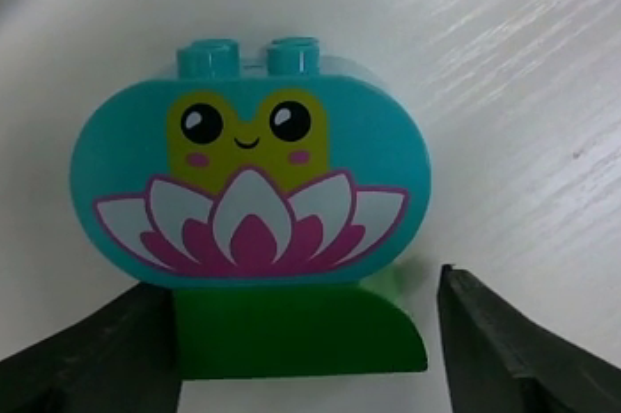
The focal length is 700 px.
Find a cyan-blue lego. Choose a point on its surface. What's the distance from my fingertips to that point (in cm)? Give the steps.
Where the fingertips would meet: pixel (312, 282), depth: about 14.9 cm
Cyan-blue lego: pixel (272, 169), depth: about 12.1 cm
Ahead = object depth - fingertip depth = 12.1 - 14.9 = -2.8 cm
Right of the fingertips: about -0.6 cm
Down from the fingertips: about -2.3 cm
Total distance = sqrt(ahead^2 + right^2 + down^2) = sqrt((-2.8)^2 + (-0.6)^2 + (-2.3)^2) = 3.7 cm
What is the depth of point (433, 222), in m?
0.16
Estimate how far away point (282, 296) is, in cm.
12.9
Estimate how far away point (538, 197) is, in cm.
15.8
